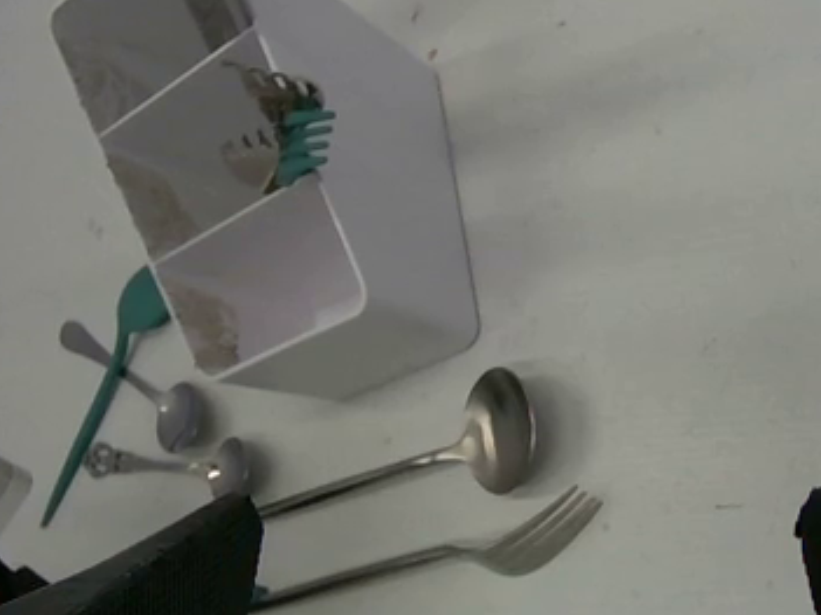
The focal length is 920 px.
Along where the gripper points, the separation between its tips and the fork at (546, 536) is 3.8 inches.
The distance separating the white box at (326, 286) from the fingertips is 10.1 inches.
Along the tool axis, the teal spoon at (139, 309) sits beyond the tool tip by 10.7 inches.
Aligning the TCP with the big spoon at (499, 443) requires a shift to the left.
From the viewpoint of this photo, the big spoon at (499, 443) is 13.8 inches away.
